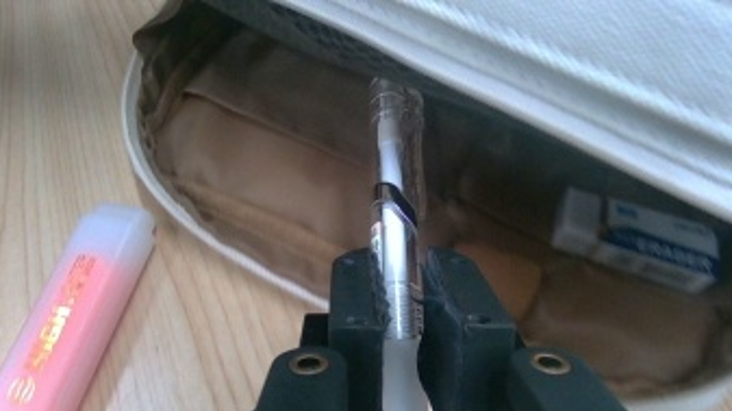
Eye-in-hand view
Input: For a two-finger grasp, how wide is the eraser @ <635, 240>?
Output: 0.8 in
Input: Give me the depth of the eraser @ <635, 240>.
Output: 5.3 in
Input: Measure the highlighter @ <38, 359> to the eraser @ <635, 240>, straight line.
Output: 6.9 in
